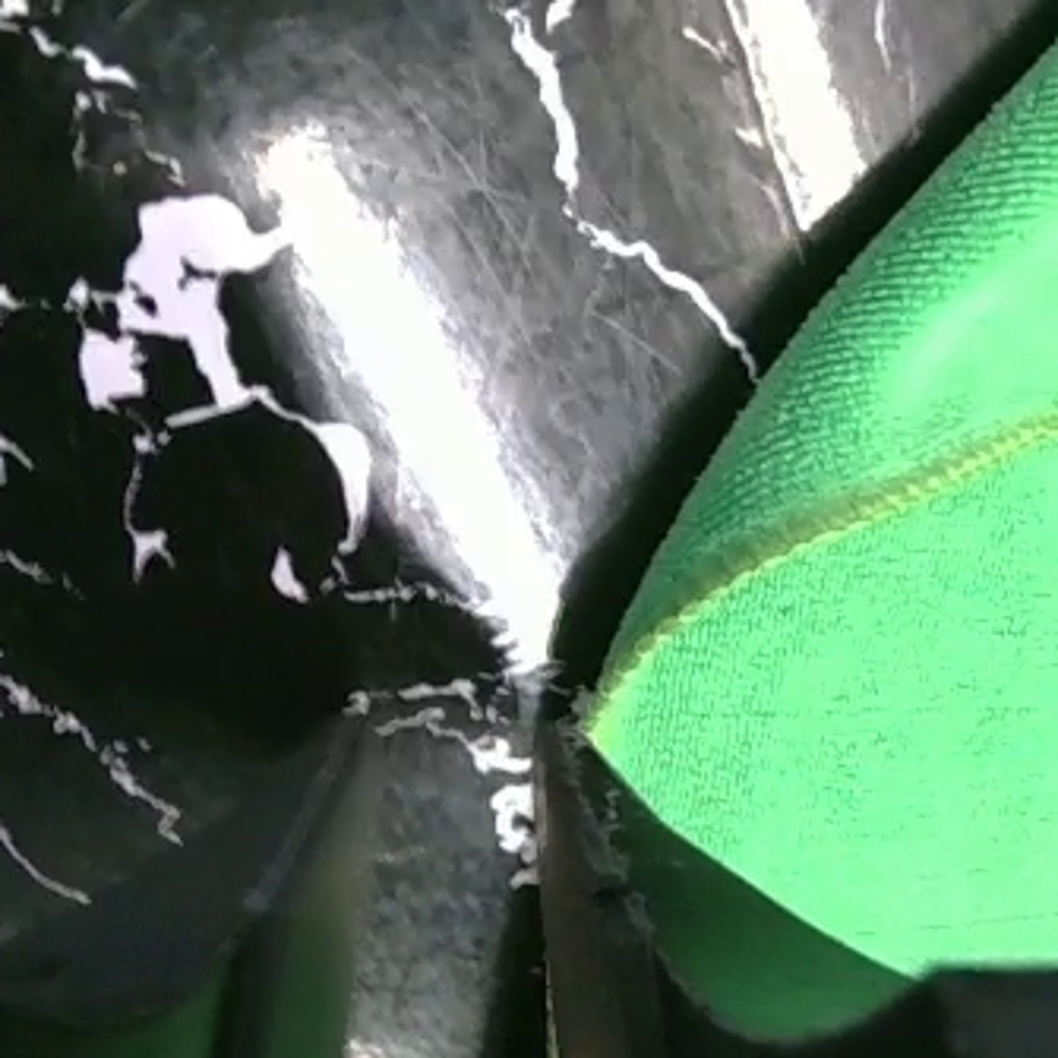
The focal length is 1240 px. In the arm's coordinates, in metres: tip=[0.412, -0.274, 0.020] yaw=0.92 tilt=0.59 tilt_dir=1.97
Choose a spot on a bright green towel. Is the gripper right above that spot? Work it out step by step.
Bright green towel: at (1043, 642)
Spot straight below the gripper: (431, 729)
Gap right in the image ~ 0.087 m
Gap up in the image ~ 0.005 m
Image right, in the arm's axes = (cos(yaw), sin(yaw)) = (cos(0.92), sin(0.92)) = (0.606, 0.796)
Image up, in the arm's axes = (-sin(yaw), cos(yaw)) = (-0.796, 0.606)
Move = gap right * image right + gap up * image up = 0.087 * (0.606, 0.796) + 0.005 * (-0.796, 0.606) = (0.049, 0.072) m
New position = tip + move = (0.412, -0.274) + (0.049, 0.072) = (0.461, -0.202) m
Distance to move = sqrt(0.049**2 + 0.072**2) = 0.087 m
Lined up (within 0.02 m)? 0.087 >= 0.02, so no
